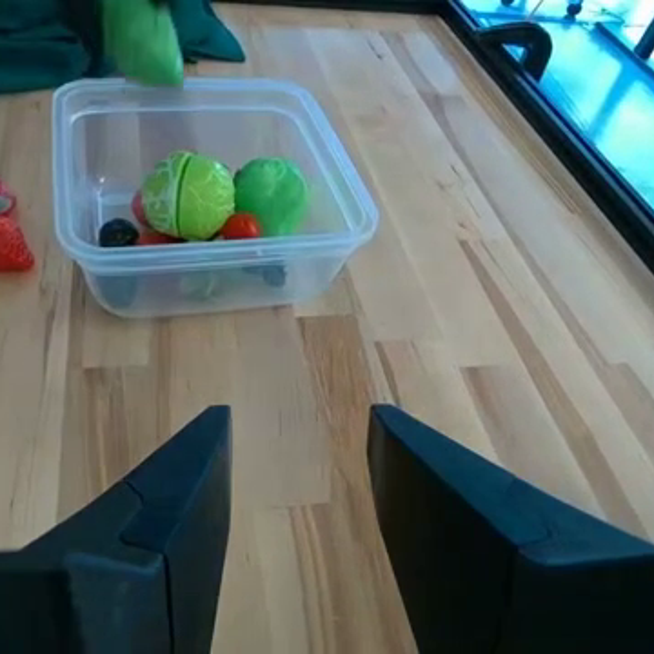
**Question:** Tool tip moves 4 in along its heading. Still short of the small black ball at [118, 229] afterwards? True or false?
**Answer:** True

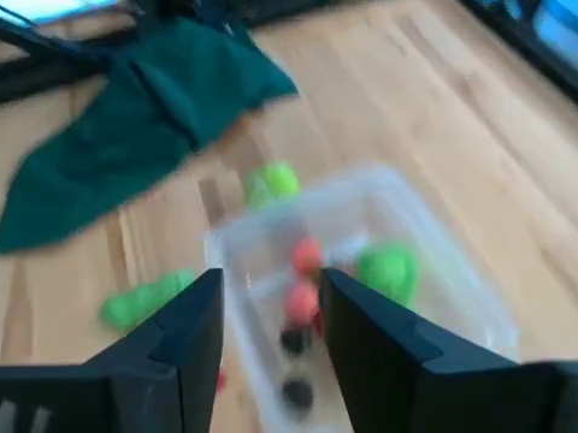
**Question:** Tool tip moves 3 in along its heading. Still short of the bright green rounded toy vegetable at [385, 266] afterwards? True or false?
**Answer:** True

